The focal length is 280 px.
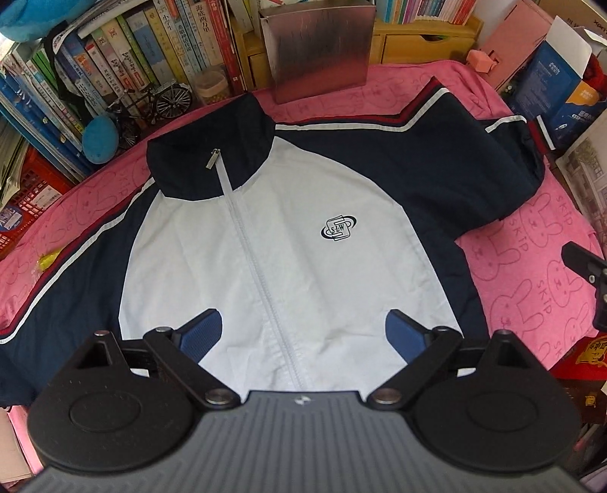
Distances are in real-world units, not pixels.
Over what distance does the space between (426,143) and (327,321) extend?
0.29m

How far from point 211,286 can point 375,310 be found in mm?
180

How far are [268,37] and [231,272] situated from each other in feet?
1.11

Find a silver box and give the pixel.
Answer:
[319,49]

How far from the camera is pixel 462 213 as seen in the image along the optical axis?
0.33m

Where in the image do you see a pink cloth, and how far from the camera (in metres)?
(531,266), 0.325 metres

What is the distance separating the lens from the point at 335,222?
12.99 inches

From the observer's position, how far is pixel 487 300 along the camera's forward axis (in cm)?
31.2

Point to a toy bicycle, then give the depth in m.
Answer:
(152,102), 0.381 m

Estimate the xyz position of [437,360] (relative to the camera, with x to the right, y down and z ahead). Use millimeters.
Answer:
(39, 34, 74)

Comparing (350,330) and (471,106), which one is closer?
(350,330)

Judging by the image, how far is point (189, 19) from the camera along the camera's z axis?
0.28 meters

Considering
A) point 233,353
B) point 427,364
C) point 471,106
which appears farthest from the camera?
point 471,106

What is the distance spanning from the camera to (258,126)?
37.2 centimetres

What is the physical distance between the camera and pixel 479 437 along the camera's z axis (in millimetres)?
40

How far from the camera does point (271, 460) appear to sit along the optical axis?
0.134 ft

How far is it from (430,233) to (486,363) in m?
0.28

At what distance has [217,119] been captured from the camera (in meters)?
0.37

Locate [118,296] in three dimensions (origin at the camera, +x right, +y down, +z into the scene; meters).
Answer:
(-0.237, 0.061, 0.294)

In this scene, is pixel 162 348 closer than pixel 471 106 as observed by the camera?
Yes
